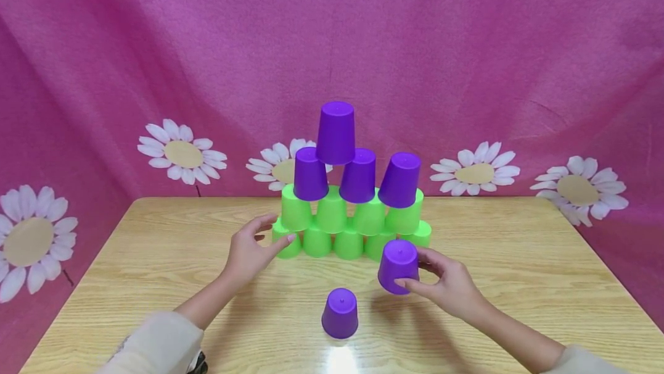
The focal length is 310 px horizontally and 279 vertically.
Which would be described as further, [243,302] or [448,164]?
[448,164]

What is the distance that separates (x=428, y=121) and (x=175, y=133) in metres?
0.487

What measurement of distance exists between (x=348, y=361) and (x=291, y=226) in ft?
0.808

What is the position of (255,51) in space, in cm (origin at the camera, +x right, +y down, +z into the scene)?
(-12.0, -23.6, 46.7)

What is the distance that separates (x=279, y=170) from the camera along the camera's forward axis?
2.126ft

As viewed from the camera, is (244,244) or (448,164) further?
(448,164)

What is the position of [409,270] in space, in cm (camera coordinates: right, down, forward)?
(10.6, 12.7, 43.9)

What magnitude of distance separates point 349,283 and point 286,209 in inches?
7.54

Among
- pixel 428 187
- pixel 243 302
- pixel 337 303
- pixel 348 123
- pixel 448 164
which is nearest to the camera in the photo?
pixel 348 123

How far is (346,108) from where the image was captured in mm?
412

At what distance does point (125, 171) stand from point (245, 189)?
0.261 m

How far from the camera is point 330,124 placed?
16.45 inches

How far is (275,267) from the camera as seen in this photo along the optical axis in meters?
0.599

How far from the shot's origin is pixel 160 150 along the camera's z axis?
618mm

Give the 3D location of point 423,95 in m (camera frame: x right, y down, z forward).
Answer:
(0.157, -0.175, 0.539)

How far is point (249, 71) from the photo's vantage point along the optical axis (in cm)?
48.5

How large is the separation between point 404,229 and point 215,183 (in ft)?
1.411

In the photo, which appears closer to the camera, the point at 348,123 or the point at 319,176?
the point at 348,123

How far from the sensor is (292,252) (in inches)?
24.34

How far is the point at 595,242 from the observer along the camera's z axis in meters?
0.645

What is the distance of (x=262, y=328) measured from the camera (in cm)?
50.9

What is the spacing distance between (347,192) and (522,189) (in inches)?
18.43

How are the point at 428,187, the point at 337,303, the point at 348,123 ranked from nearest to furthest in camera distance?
the point at 348,123
the point at 337,303
the point at 428,187
